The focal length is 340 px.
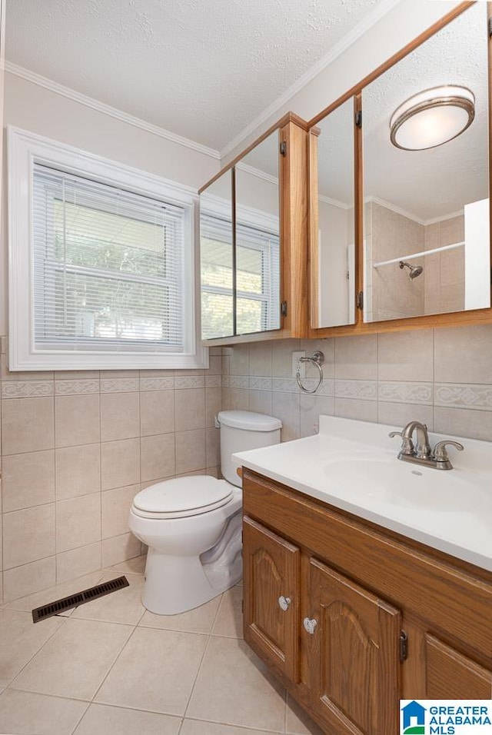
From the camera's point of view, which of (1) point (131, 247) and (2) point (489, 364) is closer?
(2) point (489, 364)

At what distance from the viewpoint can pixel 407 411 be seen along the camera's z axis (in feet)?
4.20

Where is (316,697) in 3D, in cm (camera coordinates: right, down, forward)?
(20, 94, 98)

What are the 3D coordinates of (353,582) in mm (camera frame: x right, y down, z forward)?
(273, 547, 876)

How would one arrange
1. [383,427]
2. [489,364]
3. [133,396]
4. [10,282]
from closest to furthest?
1. [489,364]
2. [383,427]
3. [10,282]
4. [133,396]

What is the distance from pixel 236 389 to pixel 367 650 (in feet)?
4.89

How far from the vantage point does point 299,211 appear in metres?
1.45

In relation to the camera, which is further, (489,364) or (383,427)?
(383,427)

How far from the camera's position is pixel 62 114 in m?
1.73

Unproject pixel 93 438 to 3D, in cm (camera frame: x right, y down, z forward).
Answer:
(-81, 38, 183)

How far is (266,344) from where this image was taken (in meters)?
1.92

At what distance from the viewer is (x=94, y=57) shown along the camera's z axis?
156 centimetres

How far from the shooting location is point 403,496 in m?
1.07

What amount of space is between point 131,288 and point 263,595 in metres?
1.64

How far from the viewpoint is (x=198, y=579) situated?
1632 mm

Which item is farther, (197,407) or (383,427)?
(197,407)

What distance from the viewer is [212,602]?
1.64 metres

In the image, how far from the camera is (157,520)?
150 cm

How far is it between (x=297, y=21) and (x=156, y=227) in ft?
3.80

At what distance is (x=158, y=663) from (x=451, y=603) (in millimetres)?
1172

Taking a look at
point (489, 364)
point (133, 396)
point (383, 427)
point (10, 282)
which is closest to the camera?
point (489, 364)

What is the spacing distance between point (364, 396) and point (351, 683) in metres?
0.90

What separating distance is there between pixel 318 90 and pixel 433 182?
0.92 metres
